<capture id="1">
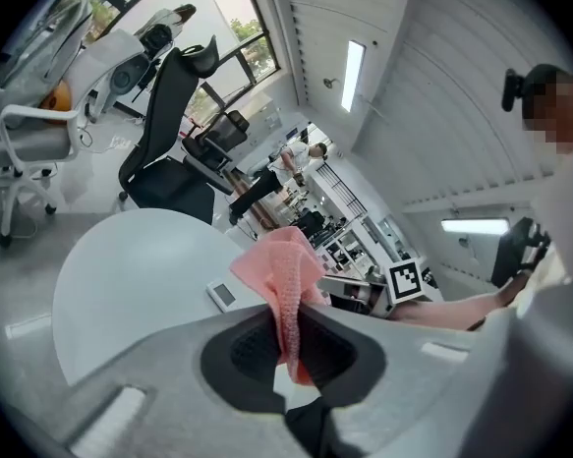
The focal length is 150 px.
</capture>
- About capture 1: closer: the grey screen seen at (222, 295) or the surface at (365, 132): the grey screen seen at (222, 295)
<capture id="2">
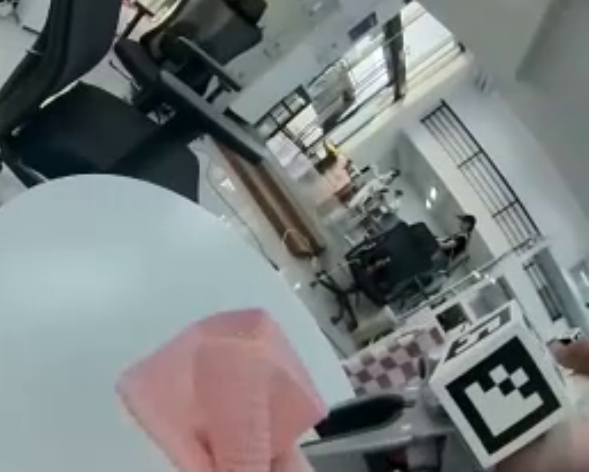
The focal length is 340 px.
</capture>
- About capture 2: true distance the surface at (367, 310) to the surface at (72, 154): 2.79 m
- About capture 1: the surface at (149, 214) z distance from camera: 0.23 m
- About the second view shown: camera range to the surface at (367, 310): 3.06 m
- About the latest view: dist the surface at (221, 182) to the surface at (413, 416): 2.54 m
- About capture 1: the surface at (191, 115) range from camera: 2.10 m
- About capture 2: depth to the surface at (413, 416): 0.22 m
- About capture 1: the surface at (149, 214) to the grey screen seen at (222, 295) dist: 0.22 m
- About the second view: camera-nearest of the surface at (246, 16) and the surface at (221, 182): the surface at (246, 16)
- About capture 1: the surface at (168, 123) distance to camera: 0.49 m
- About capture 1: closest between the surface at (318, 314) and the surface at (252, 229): the surface at (318, 314)
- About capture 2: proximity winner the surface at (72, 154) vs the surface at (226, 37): the surface at (72, 154)
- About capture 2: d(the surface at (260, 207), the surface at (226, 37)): 1.40 m
